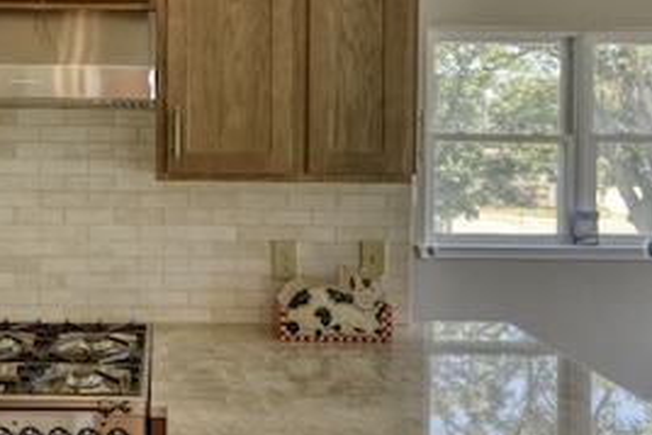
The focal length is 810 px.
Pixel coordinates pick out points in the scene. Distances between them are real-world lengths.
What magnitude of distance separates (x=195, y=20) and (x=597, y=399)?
1.32 meters

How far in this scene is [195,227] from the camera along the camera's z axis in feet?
8.35

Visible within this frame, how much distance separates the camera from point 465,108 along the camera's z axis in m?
4.70

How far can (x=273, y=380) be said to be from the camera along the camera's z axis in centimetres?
209

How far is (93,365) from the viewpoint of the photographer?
2071 mm

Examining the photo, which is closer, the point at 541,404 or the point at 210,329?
the point at 541,404

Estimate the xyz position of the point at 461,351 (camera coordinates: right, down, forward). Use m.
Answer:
(0.36, 0.37, 2.49)

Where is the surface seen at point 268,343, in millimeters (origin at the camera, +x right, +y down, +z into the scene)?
(-176, 363, 2416)

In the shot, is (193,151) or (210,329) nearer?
(193,151)

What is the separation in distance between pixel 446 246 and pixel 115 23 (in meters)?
3.00

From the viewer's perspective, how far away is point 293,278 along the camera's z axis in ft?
8.51

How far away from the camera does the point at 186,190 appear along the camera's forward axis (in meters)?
2.53

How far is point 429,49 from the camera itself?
4555mm

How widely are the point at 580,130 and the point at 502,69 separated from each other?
1.75ft

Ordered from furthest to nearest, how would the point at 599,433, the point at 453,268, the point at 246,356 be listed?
the point at 453,268
the point at 246,356
the point at 599,433

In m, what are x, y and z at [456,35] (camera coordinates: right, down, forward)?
(0.70, -1.01, 4.58)

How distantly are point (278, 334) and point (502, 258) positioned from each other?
2.49 metres

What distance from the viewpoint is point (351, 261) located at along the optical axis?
2634 millimetres

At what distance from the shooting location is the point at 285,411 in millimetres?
1871

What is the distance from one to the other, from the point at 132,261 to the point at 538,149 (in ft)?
9.57

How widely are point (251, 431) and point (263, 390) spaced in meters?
0.28

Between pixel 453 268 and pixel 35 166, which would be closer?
pixel 35 166

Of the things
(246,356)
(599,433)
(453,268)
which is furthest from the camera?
(453,268)
